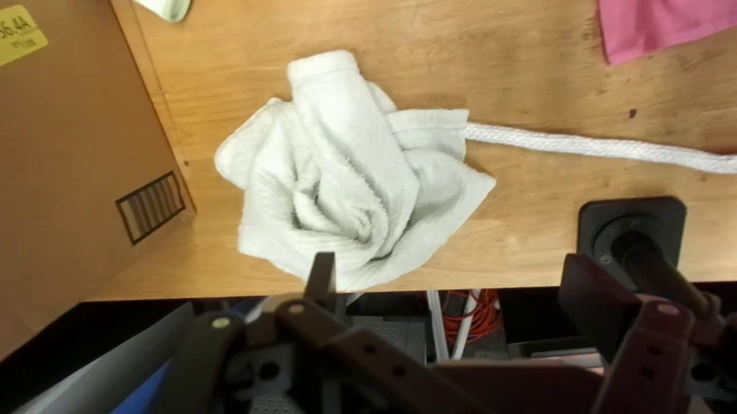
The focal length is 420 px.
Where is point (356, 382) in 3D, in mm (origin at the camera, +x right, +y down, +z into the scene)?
(-3, 35, 85)

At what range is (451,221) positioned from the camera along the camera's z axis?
34.9 cm

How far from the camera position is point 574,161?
0.337 meters

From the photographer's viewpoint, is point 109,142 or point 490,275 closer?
point 109,142

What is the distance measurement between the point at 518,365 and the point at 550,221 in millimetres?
290

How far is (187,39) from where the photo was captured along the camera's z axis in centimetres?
35.4

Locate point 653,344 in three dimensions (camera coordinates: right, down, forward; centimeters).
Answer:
(6.2, 3.0, 9.3)

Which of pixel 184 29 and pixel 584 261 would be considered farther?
pixel 184 29

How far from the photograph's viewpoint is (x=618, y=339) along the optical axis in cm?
12.7

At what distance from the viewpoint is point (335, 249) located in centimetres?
33.7

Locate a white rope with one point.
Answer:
(576, 145)

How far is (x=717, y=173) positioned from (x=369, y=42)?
284mm

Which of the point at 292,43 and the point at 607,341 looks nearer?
the point at 607,341

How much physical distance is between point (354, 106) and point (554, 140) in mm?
155

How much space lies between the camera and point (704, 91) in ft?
0.987

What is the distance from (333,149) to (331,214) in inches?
2.18

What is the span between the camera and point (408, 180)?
13.19 inches

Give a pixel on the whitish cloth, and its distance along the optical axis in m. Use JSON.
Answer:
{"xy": [351, 167], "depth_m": 0.325}

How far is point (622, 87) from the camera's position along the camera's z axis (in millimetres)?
308
